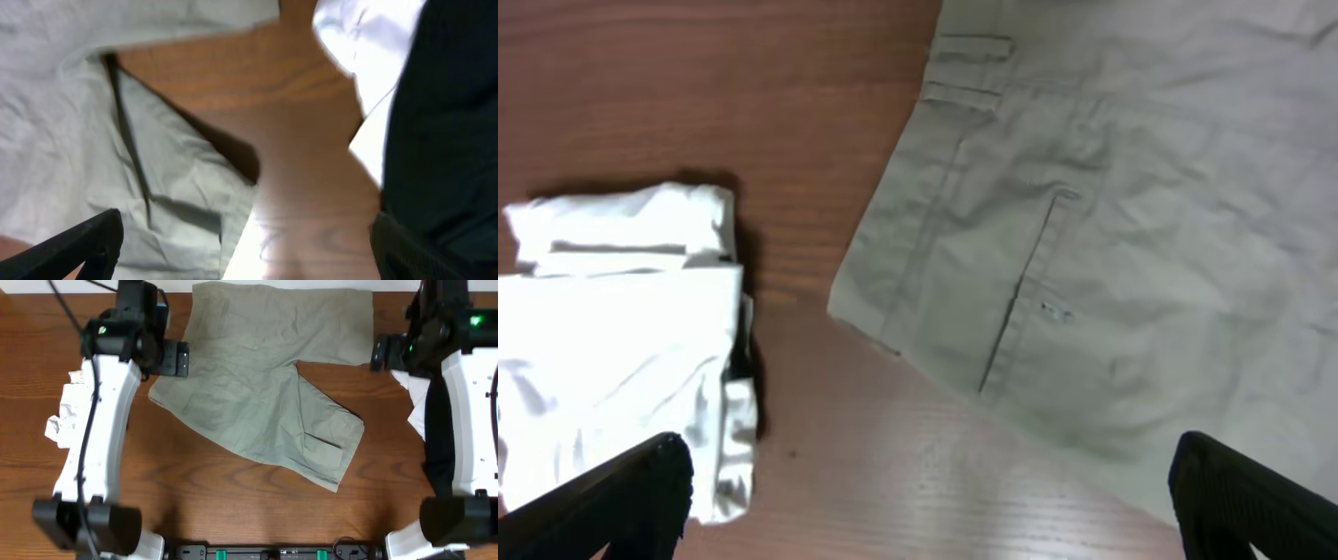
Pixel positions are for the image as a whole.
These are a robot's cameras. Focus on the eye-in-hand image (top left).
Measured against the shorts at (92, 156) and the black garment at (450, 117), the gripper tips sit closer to the black garment.
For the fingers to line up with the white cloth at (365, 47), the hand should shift 0.138 metres to the right.
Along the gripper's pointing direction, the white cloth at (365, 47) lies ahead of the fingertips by 0.241 metres.
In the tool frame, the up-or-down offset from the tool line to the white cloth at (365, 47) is 0.047 metres up.
